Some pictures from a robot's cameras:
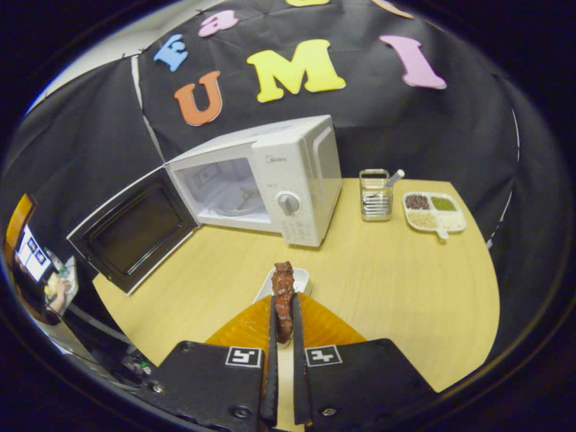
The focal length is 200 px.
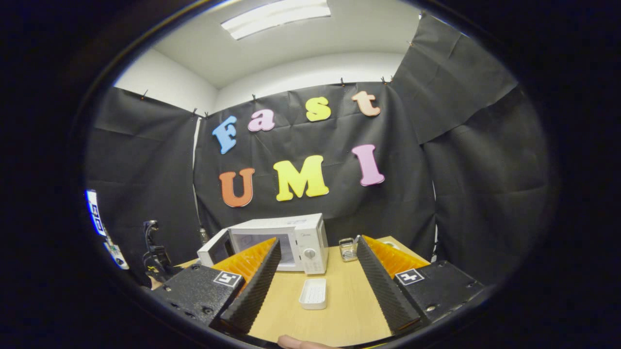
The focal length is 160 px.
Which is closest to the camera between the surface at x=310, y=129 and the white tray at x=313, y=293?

The white tray at x=313, y=293.

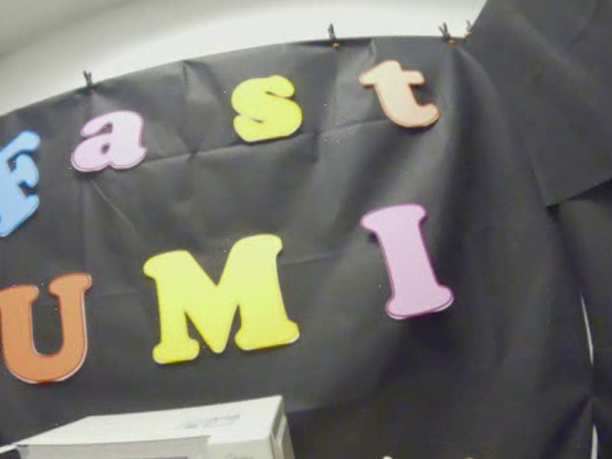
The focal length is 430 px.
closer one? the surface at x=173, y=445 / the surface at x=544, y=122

The surface at x=173, y=445.

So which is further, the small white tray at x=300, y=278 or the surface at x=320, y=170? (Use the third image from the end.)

The surface at x=320, y=170.

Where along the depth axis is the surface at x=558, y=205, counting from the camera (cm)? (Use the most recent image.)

~93.3 centimetres.

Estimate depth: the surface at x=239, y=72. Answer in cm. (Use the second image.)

~148.9 centimetres.

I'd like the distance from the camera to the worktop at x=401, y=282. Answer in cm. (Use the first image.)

~27.6 centimetres.

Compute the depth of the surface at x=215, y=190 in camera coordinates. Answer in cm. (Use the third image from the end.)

~65.0 centimetres.

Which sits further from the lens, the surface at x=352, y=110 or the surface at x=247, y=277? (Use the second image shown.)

The surface at x=352, y=110.

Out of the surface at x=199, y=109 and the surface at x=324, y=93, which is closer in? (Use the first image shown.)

The surface at x=324, y=93.

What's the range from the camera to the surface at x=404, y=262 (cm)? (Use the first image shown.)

~30.8 centimetres.

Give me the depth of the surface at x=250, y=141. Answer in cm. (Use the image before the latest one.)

~112.5 centimetres.

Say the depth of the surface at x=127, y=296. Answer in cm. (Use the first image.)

~36.2 centimetres.

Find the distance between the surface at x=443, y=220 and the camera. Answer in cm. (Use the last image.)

~100.2 centimetres.

